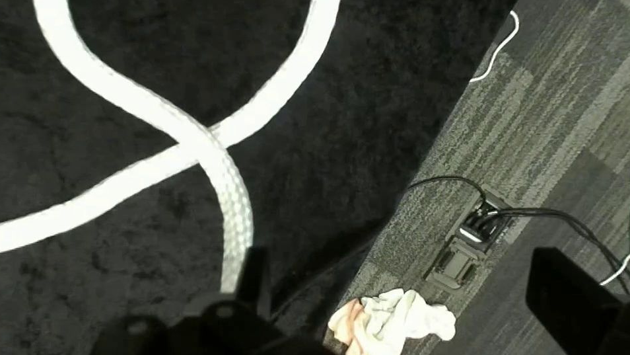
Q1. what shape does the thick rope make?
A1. it curves around and crosses over itself like an x.

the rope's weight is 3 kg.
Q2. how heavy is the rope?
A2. the rope weighs 3 kg.

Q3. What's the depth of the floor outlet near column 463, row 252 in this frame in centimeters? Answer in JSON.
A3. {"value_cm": 143}

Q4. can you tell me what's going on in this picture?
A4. a thick white rope crosses over itself on a dark surface, with a carpeted floor, some cables and a crumpled cloth off to the right.

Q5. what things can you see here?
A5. there's a white rope, a dark surface, grey carpet, a floor outlet, black and white cables, a crumpled cloth and some dark gripper parts.

